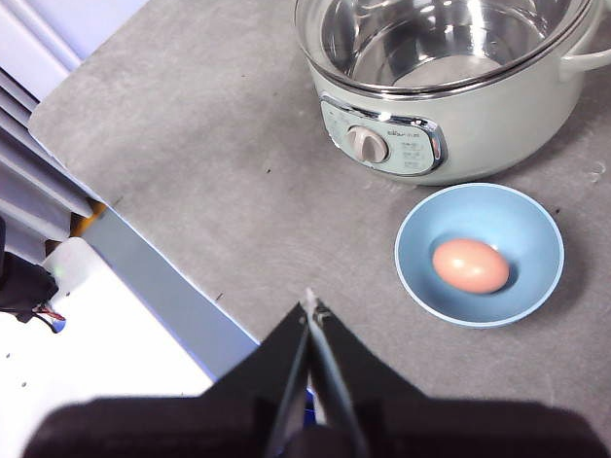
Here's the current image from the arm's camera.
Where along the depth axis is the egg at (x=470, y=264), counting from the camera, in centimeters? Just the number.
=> 34.7
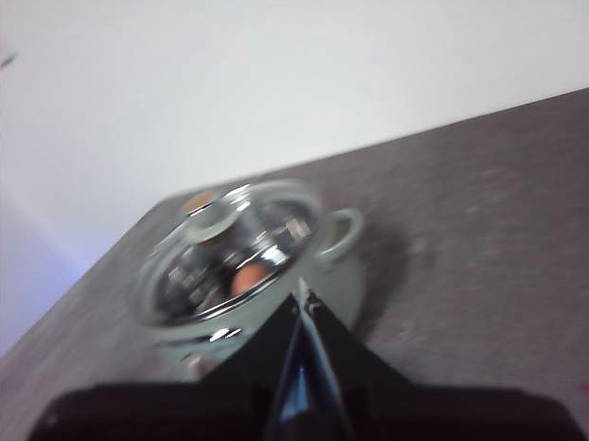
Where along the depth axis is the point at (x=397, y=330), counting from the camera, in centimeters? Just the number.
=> 44.0
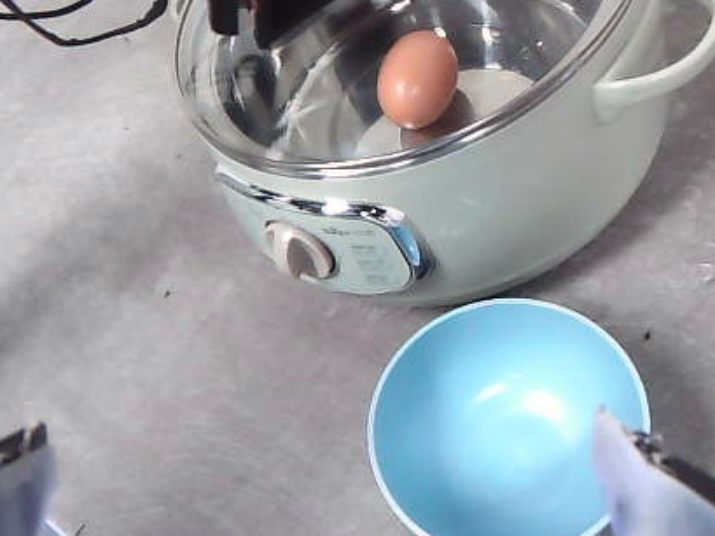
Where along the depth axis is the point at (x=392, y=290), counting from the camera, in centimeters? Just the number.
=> 38.9
